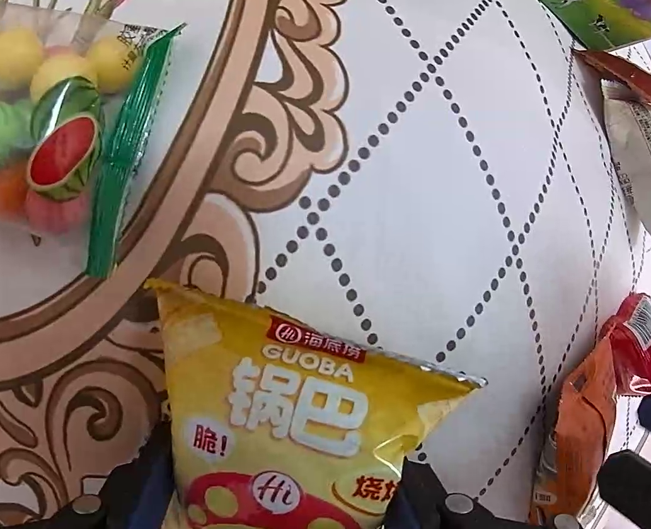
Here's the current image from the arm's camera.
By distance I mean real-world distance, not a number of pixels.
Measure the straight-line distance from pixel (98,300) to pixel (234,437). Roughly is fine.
5 cm

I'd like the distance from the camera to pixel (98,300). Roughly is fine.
9 cm

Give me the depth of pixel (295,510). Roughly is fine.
8 cm

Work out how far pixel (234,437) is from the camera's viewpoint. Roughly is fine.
8 cm

